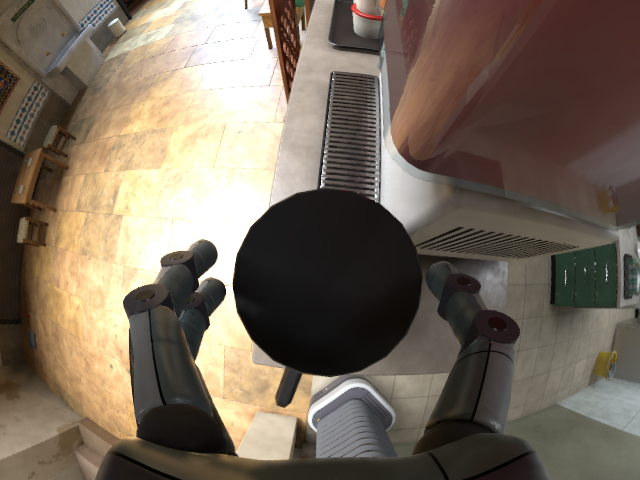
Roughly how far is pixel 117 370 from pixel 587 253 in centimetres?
420.7

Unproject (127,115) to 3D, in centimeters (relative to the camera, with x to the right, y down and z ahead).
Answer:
(-218.9, -141.6, 194.7)

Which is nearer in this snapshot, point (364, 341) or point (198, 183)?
point (364, 341)

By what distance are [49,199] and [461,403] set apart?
407.1cm

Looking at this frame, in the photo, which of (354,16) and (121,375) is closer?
(354,16)

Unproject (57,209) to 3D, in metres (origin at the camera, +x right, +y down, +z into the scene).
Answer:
(-3.236, -0.376, 1.778)

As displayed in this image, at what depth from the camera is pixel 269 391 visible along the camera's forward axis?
1.513m

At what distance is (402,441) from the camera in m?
1.419

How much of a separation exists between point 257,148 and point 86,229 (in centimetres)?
200.6

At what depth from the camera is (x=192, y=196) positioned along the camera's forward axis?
1.759m

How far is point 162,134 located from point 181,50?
1420 millimetres

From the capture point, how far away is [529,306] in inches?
62.26

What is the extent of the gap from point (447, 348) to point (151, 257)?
6.761 feet

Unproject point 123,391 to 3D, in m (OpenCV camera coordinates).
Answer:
(-1.833, 1.413, 1.467)

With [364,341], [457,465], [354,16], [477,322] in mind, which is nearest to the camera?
[457,465]

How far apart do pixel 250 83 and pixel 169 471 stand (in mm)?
2535

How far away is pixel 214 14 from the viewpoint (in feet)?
7.386

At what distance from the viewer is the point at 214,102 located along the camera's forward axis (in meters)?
1.919

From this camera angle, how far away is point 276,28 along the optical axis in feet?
3.097

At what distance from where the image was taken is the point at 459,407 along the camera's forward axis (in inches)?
1.69

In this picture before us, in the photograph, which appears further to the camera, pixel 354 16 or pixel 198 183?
pixel 198 183

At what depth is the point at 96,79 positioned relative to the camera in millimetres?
2150

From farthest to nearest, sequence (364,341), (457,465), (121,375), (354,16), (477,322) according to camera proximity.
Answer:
(121,375) > (354,16) > (364,341) > (477,322) > (457,465)
